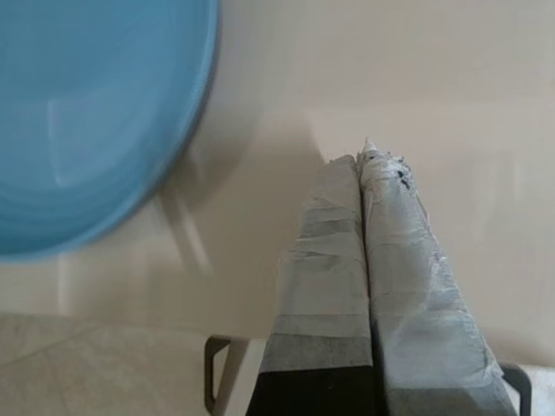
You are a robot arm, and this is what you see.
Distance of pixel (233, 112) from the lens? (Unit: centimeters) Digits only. 20
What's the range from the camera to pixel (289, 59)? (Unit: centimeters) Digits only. 19
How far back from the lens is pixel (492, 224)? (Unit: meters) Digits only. 0.17
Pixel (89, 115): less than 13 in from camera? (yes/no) yes
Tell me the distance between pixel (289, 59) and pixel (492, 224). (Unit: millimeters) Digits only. 96
